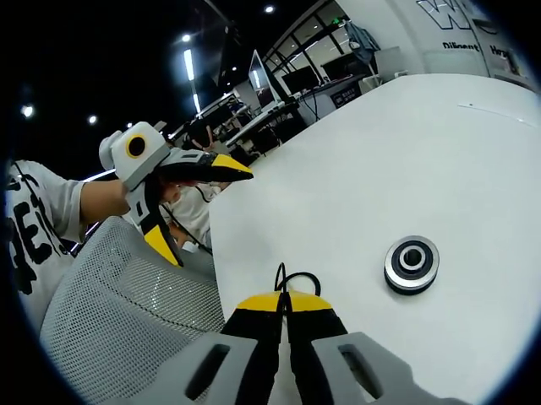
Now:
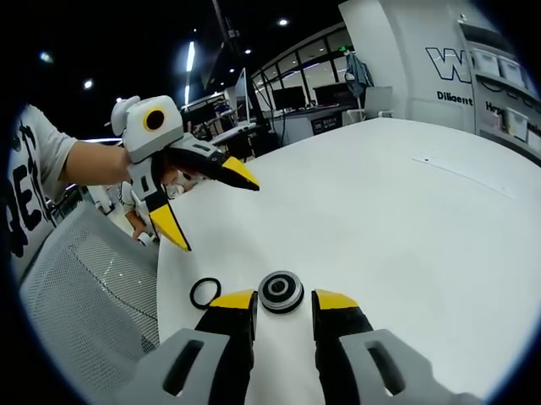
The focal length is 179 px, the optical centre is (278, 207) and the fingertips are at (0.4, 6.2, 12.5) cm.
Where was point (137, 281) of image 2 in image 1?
[188, 291]
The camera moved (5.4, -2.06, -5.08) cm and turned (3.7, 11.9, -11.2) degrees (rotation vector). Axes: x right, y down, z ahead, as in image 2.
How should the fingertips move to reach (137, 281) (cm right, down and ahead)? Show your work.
In image 1: (188, 291)
Lens distortion: too large to triangulate
Depth by eye ≈ 19.9 cm
Right of the camera ≈ -22.4 cm
Down from the camera ≈ 11.8 cm
From the fingertips = (right, down, depth) - fingertips = (-22.4, 11.8, 19.9) - (0.4, 6.2, 12.5) = (-22.8, 5.6, 7.4) cm
If I closed now, would that point be between the fingertips? no
